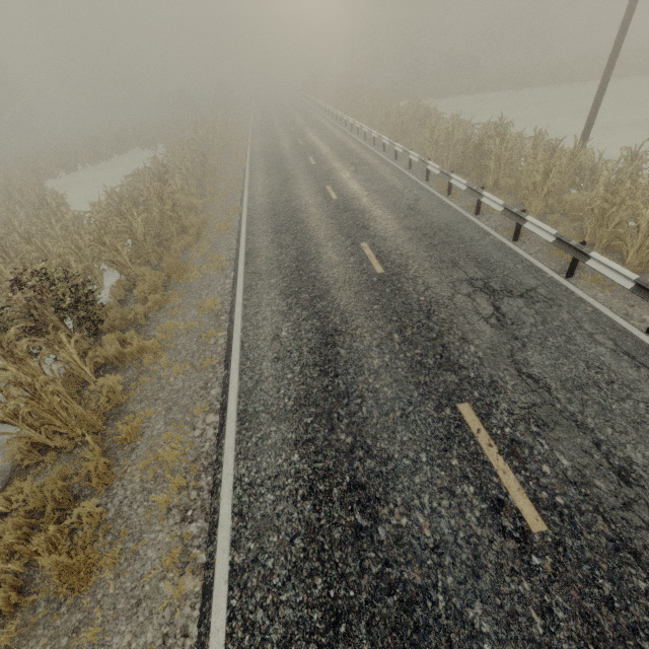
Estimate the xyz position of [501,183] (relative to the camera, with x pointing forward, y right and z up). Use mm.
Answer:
(11500, 6271, 5013)

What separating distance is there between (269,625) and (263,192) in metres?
14.8

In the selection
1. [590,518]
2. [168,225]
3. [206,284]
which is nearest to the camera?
[590,518]

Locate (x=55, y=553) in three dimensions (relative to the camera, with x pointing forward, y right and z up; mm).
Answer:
(3873, -3213, -2729)

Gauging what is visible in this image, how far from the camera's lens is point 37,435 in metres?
5.47

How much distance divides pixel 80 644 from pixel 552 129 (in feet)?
94.9

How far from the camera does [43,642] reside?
11.9ft

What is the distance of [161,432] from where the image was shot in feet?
18.4

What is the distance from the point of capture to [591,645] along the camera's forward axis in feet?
9.52

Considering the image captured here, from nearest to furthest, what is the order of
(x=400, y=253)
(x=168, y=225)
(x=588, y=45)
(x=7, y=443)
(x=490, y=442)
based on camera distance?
(x=490, y=442) < (x=7, y=443) < (x=400, y=253) < (x=168, y=225) < (x=588, y=45)

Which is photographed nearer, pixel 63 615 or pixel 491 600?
pixel 491 600

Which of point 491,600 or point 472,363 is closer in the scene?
point 491,600

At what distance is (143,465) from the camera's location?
5105 millimetres

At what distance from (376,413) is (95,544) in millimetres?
4212

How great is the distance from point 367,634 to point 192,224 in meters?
13.7

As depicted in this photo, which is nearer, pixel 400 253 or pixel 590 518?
pixel 590 518

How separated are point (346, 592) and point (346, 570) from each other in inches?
7.6

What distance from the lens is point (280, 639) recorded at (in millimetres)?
3256

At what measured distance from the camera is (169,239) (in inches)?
487

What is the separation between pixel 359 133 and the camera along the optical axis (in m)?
23.3
